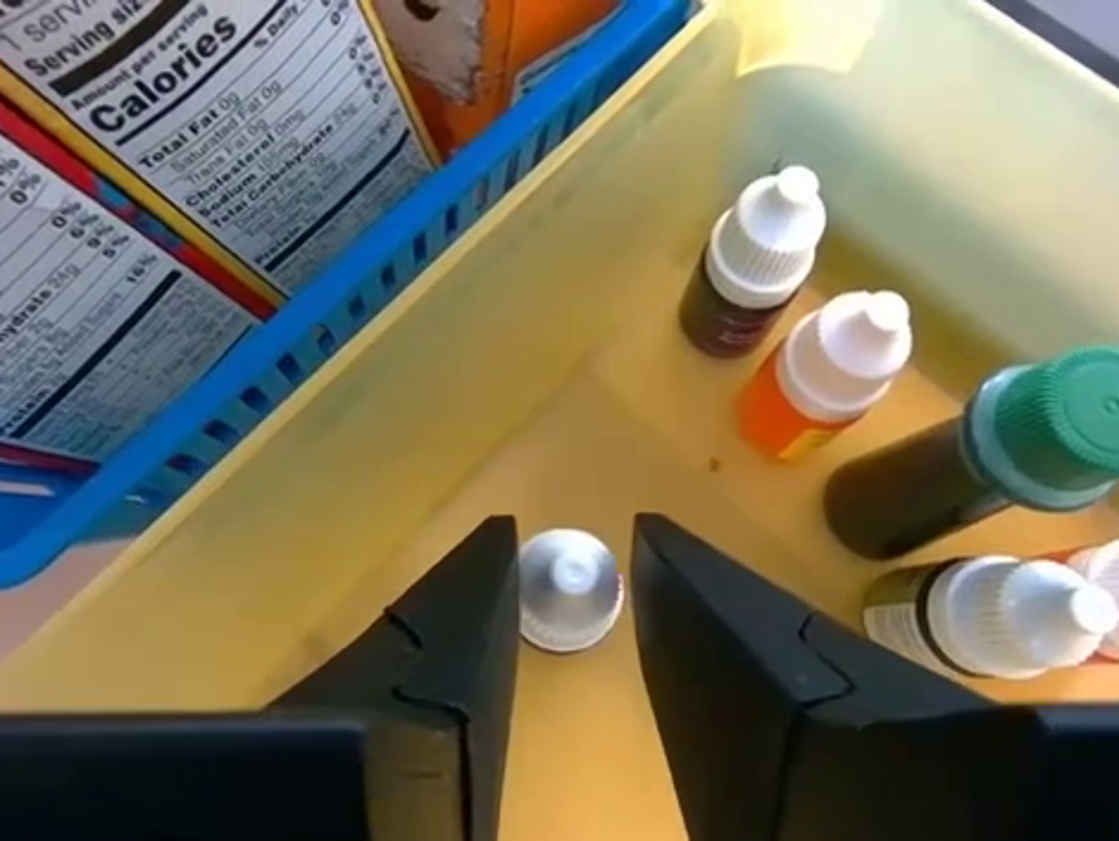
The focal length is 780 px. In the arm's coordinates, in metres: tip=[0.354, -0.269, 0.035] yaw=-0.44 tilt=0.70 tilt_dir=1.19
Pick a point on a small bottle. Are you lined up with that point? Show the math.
Small bottle: at (567, 589)
Spot straight below the gripper: (589, 557)
Gap right in the picture ≈ -0.003 m
Gap up in the picture ≈ -0.005 m
Picture right, in the arm's axes = (cos(yaw), sin(yaw)) = (cos(-0.44), sin(-0.44)) = (0.905, -0.426)
Picture up, in the arm's axes = (-sin(yaw), cos(yaw)) = (0.426, 0.905)
Move = gap right · picture right + gap up · picture up = -0.003 · (0.905, -0.426) + (-0.005) · (0.426, 0.905) = (-0.005, -0.003) m
Goal = tip + move = (0.354, -0.269) + (-0.005, -0.003) = (0.349, -0.272) m
Length of the move = √((-0.005)² + (-0.003)²) = 0.006 m
Lined up (within 0.02 m)? 0.006 < 0.02, so yes
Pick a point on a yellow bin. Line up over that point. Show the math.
Yellow bin: at (474, 451)
Spot straight below the gripper: (589, 557)
Gap right in the picture ≈ -0.020 m
Gap up in the picture ≈ 0.025 m
Picture right, in the arm's axes = (cos(yaw), sin(yaw)) = (cos(-0.44), sin(-0.44)) = (0.905, -0.426)
Picture up, in the arm's axes = (-sin(yaw), cos(yaw)) = (0.426, 0.905)
Move = gap right · picture right + gap up · picture up = -0.020 · (0.905, -0.426) + 0.025 · (0.426, 0.905) = (-0.007, 0.031) m
Goal = tip + move = (0.354, -0.269) + (-0.007, 0.031) = (0.347, -0.238) m
Length of the move = √((-0.007)² + 0.031²) = 0.032 m
Lined up to begin with (within 0.02 m)? 0.032 ≥ 0.02, so no
